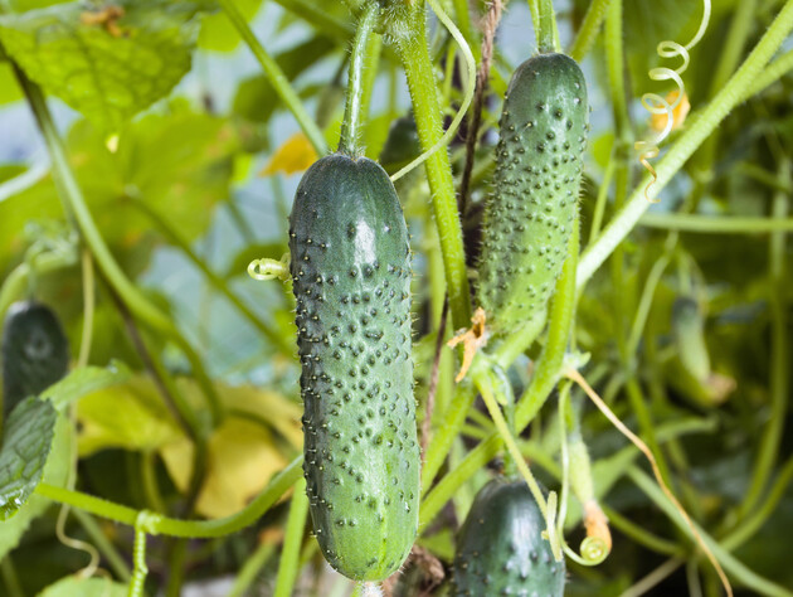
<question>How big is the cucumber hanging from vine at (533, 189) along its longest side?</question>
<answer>approximately 8.3 cm</answer>
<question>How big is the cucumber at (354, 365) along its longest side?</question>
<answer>approximately 11.3 cm</answer>
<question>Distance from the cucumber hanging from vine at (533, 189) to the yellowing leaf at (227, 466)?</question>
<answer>approximately 28.4 cm</answer>
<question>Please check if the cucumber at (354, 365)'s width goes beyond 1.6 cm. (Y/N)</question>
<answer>Y</answer>
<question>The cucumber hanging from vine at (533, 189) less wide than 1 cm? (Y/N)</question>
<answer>N</answer>
